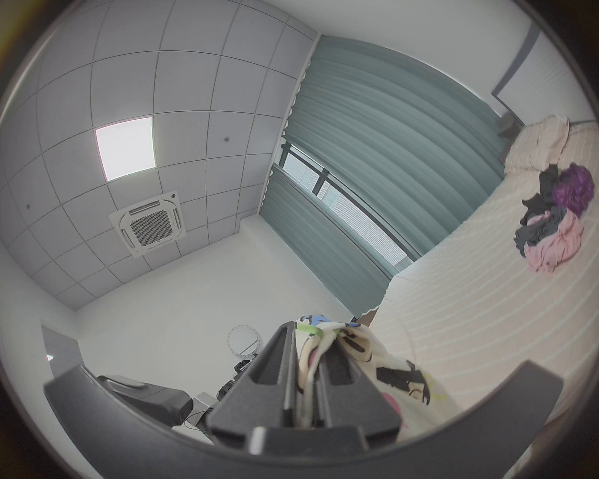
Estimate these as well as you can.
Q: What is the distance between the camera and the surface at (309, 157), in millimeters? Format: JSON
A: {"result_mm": 2141}
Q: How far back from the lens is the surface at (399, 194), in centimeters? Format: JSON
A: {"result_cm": 156.9}
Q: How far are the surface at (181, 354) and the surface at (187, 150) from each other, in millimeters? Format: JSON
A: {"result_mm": 2751}
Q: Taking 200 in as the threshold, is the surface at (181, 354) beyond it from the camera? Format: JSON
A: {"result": false}
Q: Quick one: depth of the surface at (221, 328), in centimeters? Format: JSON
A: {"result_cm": 217.9}
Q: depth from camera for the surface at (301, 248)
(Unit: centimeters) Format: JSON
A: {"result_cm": 298.0}
